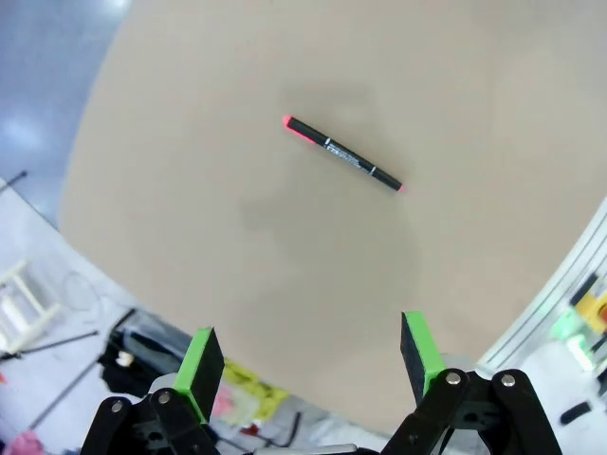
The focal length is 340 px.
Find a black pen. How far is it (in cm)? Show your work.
Location: (291, 123)
Endpoints: (284, 119), (403, 188)
Span in pixels = sqrt((403 - 284)^2 + (188 - 119)^2) = 138 px
Real span: about 13.4 cm
Distance = focal length * real span / span in pixels = 340 * 13.4 / 138 = 33.0 cm
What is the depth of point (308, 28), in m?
0.294
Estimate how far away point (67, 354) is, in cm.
192.8
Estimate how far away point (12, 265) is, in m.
1.750
